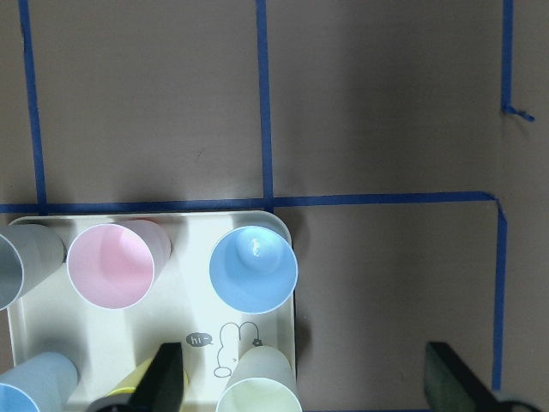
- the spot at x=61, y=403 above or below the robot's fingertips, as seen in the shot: Below
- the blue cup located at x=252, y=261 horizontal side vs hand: Left
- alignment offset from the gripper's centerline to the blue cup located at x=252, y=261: 3.8 cm to the left, 2.5 cm down
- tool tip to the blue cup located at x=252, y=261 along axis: 25.0 cm
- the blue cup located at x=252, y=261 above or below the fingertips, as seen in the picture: Above
